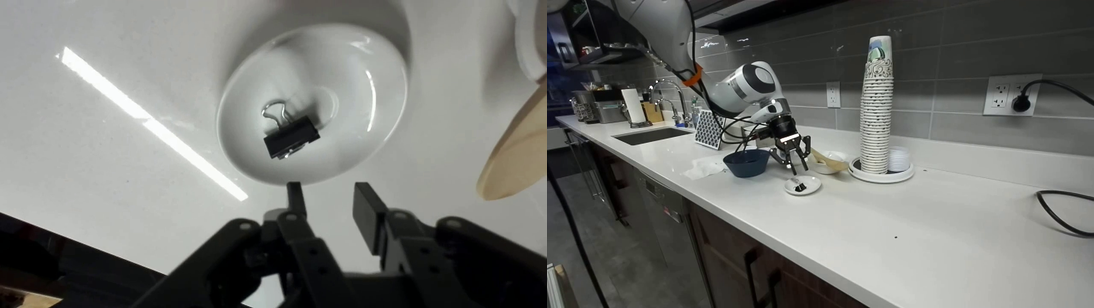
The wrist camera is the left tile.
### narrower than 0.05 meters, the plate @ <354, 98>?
no

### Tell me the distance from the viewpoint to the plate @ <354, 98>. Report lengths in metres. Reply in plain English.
The camera is separated from the plate @ <354, 98> by 0.198 meters.

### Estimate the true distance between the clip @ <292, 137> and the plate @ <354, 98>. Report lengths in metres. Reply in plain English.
Going straight from the clip @ <292, 137> to the plate @ <354, 98> covers 0.047 meters.

